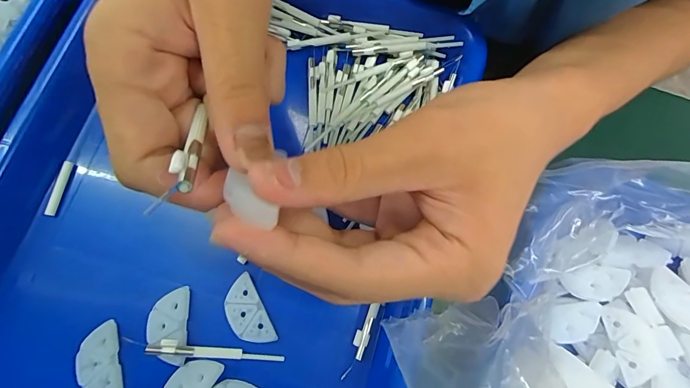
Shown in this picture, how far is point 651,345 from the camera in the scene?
0.655ft

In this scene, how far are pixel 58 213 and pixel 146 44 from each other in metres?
0.157

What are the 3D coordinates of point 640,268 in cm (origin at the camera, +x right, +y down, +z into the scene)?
(16.8, 4.2, 21.8)

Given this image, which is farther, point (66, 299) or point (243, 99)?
point (66, 299)

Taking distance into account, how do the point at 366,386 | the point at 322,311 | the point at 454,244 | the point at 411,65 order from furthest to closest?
the point at 411,65 > the point at 322,311 > the point at 366,386 > the point at 454,244

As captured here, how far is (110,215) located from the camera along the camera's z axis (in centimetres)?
23.0

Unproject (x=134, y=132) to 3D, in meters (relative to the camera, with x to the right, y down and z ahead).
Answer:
(-0.071, -0.021, 0.130)

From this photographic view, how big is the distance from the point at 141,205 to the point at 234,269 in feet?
0.233

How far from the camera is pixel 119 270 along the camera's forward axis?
0.726 ft

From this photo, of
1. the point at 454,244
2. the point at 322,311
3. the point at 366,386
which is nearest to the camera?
the point at 454,244

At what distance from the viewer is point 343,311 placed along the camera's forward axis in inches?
8.67

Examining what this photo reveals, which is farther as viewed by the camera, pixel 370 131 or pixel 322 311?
pixel 370 131

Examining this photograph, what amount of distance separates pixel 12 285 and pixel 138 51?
0.588ft

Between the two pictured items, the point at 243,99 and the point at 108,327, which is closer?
the point at 243,99

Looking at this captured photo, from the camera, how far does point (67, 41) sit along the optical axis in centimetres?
23.0

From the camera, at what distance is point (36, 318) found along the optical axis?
21.1 centimetres

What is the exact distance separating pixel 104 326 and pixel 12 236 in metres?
0.075

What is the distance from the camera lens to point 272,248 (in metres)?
0.119

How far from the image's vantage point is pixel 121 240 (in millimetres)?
227

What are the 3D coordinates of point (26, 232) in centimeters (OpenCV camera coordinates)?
(-18.4, 2.2, 22.1)

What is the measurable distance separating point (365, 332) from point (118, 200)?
16.7cm

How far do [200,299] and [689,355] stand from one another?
0.858ft

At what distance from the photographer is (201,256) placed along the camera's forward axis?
22.2 cm
